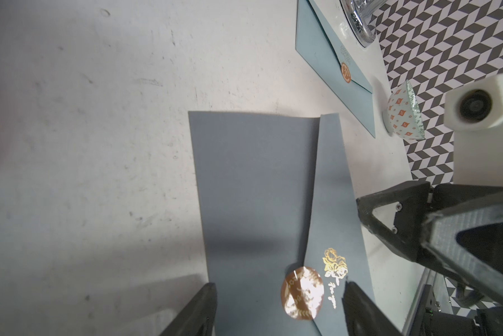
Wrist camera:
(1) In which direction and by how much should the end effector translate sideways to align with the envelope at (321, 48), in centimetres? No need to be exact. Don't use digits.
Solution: Right seven centimetres
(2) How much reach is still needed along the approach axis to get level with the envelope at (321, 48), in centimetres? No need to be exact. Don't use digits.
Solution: Twenty-four centimetres
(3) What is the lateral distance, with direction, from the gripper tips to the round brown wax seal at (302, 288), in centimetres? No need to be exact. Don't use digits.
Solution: Right two centimetres
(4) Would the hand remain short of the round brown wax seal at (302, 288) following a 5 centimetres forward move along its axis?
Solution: No
